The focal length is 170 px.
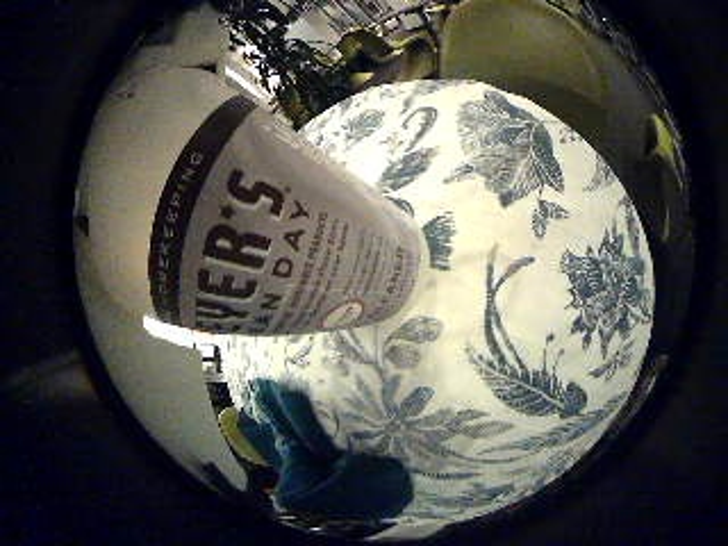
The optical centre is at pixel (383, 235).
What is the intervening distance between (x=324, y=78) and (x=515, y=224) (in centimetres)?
153.1

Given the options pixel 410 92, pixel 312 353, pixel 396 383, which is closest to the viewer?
pixel 396 383

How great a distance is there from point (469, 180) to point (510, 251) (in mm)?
57

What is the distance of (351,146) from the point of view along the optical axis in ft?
0.692

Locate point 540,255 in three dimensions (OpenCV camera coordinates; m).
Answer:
(0.089, 0.016, 0.079)

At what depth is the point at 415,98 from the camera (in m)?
0.177

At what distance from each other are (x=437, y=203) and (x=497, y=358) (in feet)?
0.361

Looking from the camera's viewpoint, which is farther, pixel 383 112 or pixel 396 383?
pixel 383 112

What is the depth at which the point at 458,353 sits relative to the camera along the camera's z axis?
0.086 metres

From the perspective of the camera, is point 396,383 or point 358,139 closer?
point 396,383

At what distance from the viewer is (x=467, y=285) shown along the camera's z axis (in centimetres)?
9.7

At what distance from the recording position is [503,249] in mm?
92

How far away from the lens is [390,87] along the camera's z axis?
21.5 centimetres

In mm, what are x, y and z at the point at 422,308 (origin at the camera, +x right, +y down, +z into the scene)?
(23, 52, 108)

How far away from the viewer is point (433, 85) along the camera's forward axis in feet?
0.553

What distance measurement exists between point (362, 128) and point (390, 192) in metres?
0.124

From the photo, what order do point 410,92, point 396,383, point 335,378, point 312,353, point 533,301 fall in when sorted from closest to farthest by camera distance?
point 533,301, point 396,383, point 335,378, point 312,353, point 410,92

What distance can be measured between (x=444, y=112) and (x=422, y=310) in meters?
0.178

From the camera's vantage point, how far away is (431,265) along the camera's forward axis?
114 millimetres

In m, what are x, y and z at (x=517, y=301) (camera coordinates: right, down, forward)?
(0.074, 0.041, 0.079)

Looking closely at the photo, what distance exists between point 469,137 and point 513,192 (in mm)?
61

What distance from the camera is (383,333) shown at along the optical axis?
11.5 centimetres

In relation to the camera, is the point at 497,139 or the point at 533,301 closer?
the point at 533,301
